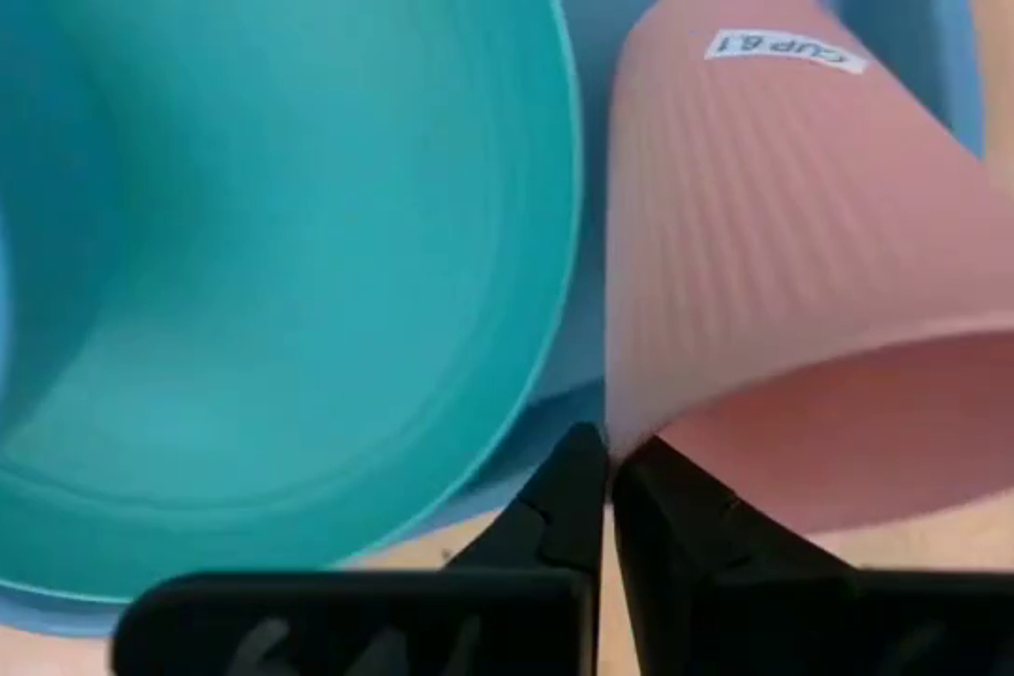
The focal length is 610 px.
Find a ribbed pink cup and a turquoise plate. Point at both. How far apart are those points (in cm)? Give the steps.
Ribbed pink cup: at (791, 329), depth ~ 7.7 cm
Turquoise plate: at (286, 397), depth ~ 19.9 cm
Difference in the image plane ~ 11.7 cm
Depth difference = 19.9 - 7.7 = 12.2 cm
Total distance = sqrt(difference in the image plane**2 + depth difference**2) = sqrt(11.7**2 + 12.2**2) = 16.9 cm
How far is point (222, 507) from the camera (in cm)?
21.1
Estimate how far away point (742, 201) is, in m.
0.094
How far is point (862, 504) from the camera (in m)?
0.118
